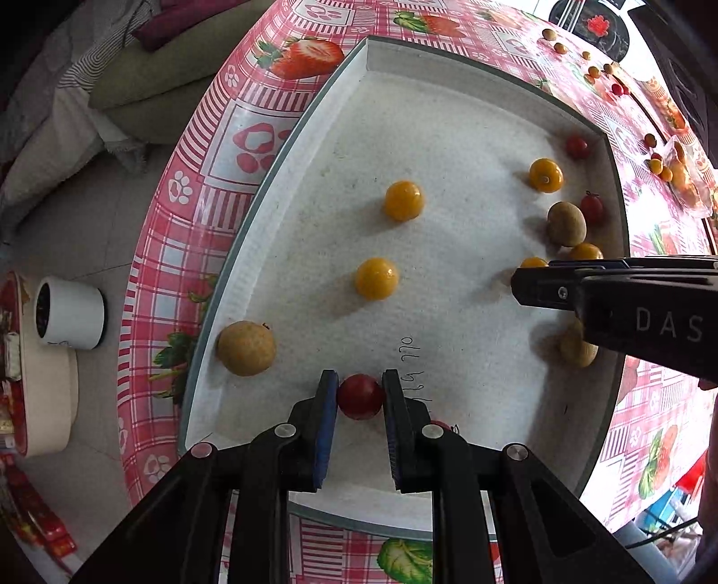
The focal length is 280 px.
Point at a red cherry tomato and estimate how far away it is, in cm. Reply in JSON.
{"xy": [360, 398], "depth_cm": 11.1}
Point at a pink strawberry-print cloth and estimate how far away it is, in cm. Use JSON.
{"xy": [269, 148], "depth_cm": 15.3}
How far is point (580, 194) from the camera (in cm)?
15.1
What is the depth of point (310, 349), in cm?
13.4
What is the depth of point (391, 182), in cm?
14.8
